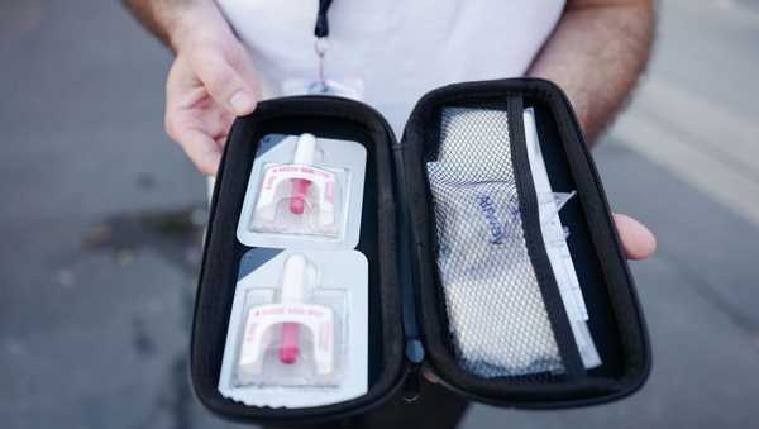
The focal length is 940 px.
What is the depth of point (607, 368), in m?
0.451
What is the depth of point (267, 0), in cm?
56.1
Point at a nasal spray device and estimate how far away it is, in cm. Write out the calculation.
Pixel: (289, 325)
Edges: (244, 381), (314, 272)
Span in the image = √((314 − 244)² + (381 − 272)²) = 130 px
Actual span ≈ 6.1 cm
Depth = focal length × actual span ÷ span in the image = 940 × 6.1 ÷ 130 = 44.1 cm
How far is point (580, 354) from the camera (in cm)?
44.4
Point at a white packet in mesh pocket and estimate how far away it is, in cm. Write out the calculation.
Pixel: (491, 280)
Edges: (443, 166), (519, 373)
Span in the image = √((519 − 443)² + (373 − 166)²) = 221 px
Actual span ≈ 10.9 cm
Depth = focal length × actual span ÷ span in the image = 940 × 10.9 ÷ 221 = 46.4 cm
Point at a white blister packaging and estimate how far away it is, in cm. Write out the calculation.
Pixel: (297, 329)
Edges: (266, 405), (330, 252)
Span in the image = √((330 − 266)² + (405 − 252)²) = 166 px
Actual span ≈ 7.9 cm
Depth = focal length × actual span ÷ span in the image = 940 × 7.9 ÷ 166 = 44.7 cm
